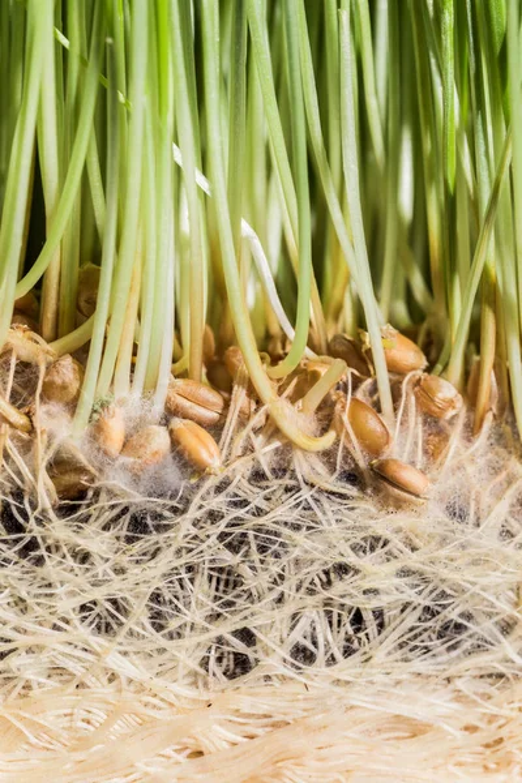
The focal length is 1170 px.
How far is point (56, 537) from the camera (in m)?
0.109
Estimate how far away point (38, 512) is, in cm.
10.9
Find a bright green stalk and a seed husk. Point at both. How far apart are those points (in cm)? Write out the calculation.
Bright green stalk: at (359, 218), depth ≈ 11.2 cm
Seed husk: at (368, 428), depth ≈ 11.1 cm
Difference in the image plane ≈ 2.0 cm
Depth difference = 11.2 - 11.1 = 0.1 cm
Distance = √(difference in the image plane² + depth difference²) = √(2.0² + 0.1²) = 2.0 cm
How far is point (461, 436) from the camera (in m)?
0.114
